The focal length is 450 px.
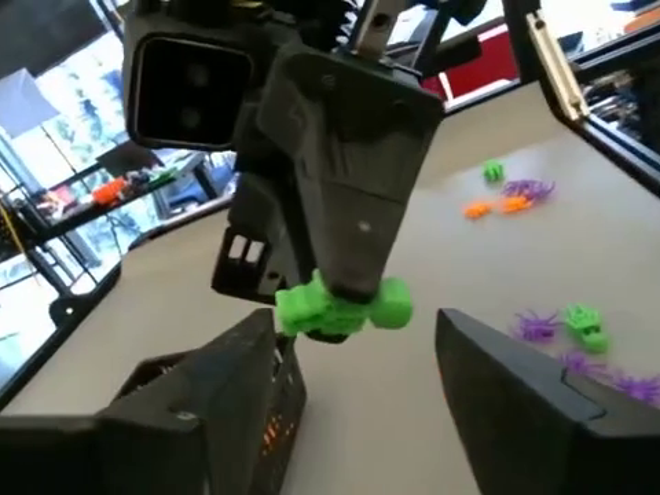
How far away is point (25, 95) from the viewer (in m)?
3.202

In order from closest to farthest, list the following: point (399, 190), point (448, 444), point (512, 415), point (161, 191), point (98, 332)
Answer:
point (512, 415)
point (399, 190)
point (448, 444)
point (98, 332)
point (161, 191)

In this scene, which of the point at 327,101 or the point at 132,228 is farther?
the point at 132,228

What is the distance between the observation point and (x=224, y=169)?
2.869 m

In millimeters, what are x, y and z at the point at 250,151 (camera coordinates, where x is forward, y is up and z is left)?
(178, 38, 32)

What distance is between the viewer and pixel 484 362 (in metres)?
0.078

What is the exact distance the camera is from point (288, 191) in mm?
167

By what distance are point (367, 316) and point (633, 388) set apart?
0.639 feet

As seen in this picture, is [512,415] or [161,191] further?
[161,191]

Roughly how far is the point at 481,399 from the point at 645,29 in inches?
28.48

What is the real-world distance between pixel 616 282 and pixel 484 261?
0.097 meters

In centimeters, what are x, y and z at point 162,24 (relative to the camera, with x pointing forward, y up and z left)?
(15.6, 8.0, 6.0)

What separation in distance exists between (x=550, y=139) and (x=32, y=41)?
12.763 ft

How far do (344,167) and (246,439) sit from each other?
0.081 meters

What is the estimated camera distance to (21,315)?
3.649 metres

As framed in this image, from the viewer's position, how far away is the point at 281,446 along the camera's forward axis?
0.278 meters

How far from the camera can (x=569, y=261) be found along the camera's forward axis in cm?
33.5

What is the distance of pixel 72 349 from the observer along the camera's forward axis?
0.586 m

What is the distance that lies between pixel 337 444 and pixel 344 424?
0.60 inches

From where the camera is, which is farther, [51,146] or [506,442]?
[51,146]

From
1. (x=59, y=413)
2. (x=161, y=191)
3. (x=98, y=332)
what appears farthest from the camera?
(x=161, y=191)

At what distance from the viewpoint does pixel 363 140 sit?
0.141 metres

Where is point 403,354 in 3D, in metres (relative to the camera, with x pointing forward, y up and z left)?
(0.327, -0.077, -0.053)
